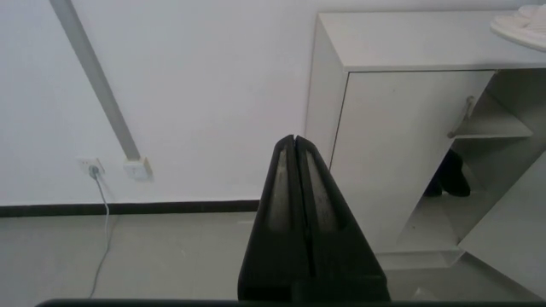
Of the point at (31, 234) and the shelf at (486, 128), which has the smaller depth? -> Depth-wise, of the point at (31, 234) and the shelf at (486, 128), the nearer is the shelf at (486, 128).
How far is the point at (34, 289) from where the picture was taken? -> The distance between the lens and the point at (34, 289) is 36.0 inches.
How far is the point at (309, 107) from the shelf at (486, 128)? -> The straight-line distance between the point at (309, 107) and the shelf at (486, 128) is 16.0 inches.
Measure how far the point at (504, 165) and the point at (36, 19) are from each other. -> A straight line from the point at (504, 165) to the point at (36, 19) would be 45.4 inches long.
Depth of the point at (393, 233) from the viewer? -> The camera sees the point at (393, 233) at a depth of 30.6 inches.
